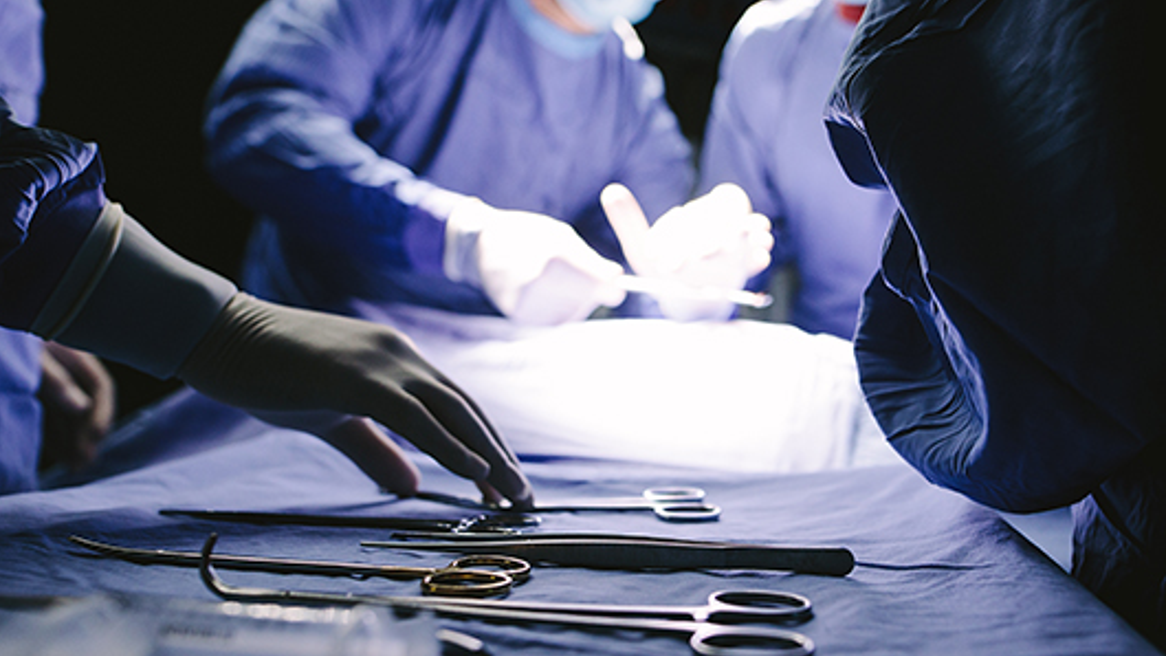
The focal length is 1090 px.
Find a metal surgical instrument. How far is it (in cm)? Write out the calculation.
Pixel: (696, 621)
Endpoints: (199, 573), (815, 643)
Size in the image = √((815 − 199)² + (643 − 573)²) = 620 px
Actual size ≈ 21.4 cm
Depth = focal length × actual size / size in the image = 1090 × 21.4 / 620 = 37.6 cm
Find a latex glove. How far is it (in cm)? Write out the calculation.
Pixel: (350, 395)
Endpoints: (210, 329), (531, 487)
Size in the image = √((531 − 210)² + (487 − 329)²) = 358 px
Actual size ≈ 19.4 cm
Depth = focal length × actual size / size in the image = 1090 × 19.4 / 358 = 59.1 cm
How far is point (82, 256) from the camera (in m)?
0.545
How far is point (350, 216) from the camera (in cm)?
85.3
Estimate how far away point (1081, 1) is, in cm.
39.3
